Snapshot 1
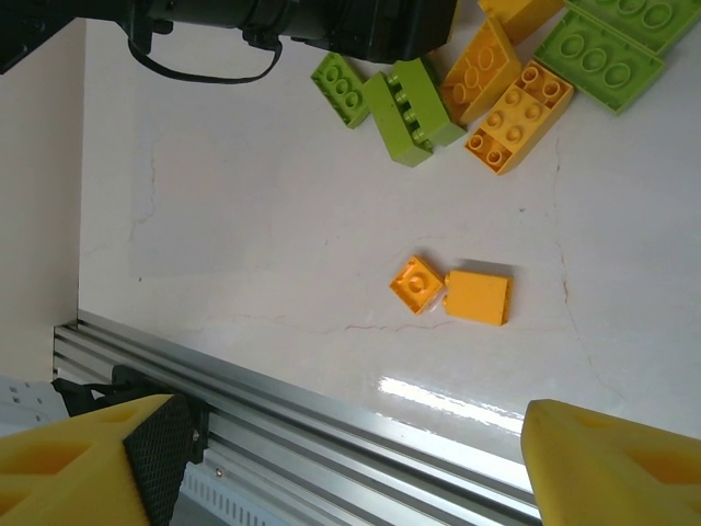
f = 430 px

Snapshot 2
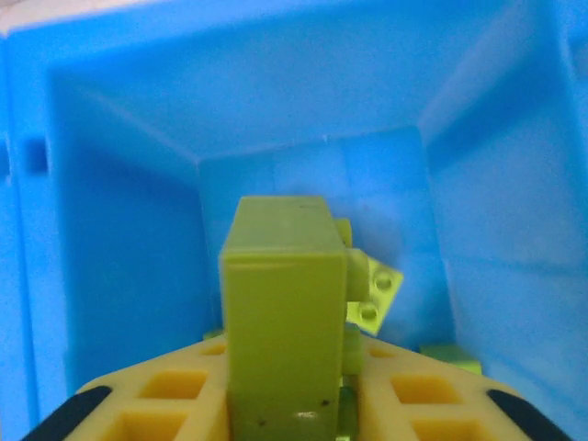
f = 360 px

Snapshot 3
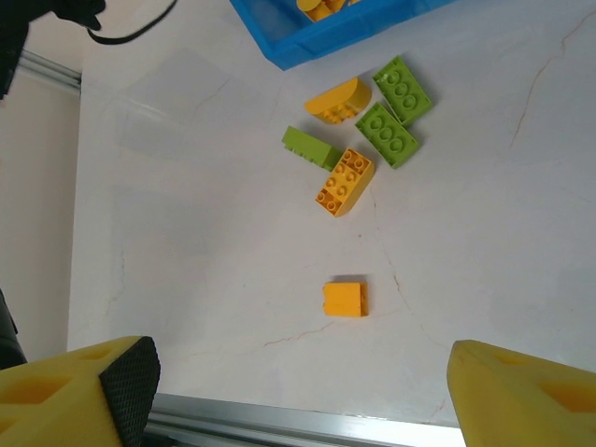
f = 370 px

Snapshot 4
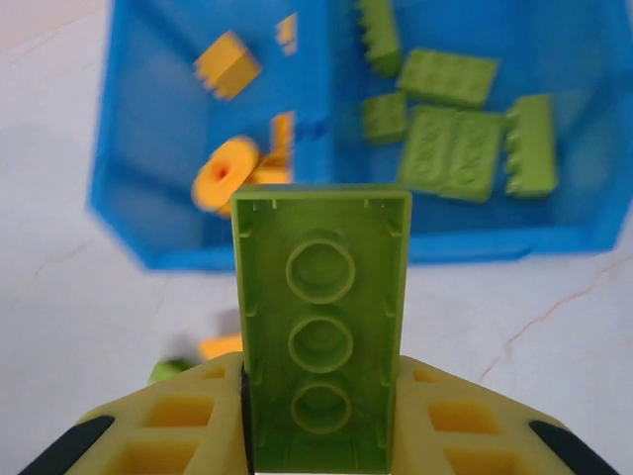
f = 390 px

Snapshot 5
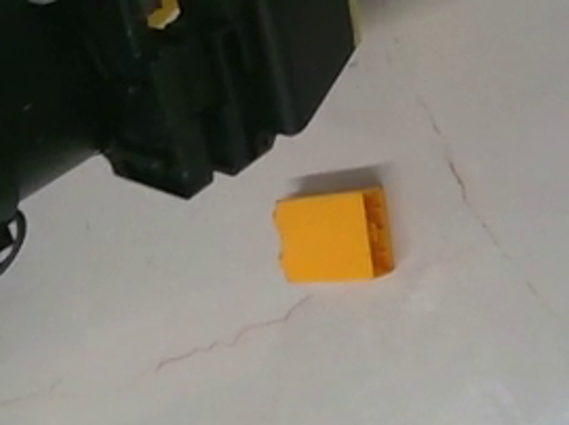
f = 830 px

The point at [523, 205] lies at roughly 26.7 centimetres from the camera.
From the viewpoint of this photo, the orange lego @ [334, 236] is 29.5 centimetres away.
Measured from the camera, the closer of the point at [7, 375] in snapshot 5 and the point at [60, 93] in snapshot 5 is the point at [60, 93] in snapshot 5.
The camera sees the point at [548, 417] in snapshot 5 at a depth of 27.2 centimetres.
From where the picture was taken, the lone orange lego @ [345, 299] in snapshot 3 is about 34.4 centimetres away.
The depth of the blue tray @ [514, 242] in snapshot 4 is 22.0 centimetres.
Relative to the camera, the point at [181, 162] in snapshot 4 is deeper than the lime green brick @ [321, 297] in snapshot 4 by 25.4 centimetres.
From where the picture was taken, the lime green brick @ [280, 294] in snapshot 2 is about 5.9 centimetres away.
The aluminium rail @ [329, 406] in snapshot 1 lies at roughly 37.7 centimetres from the camera.
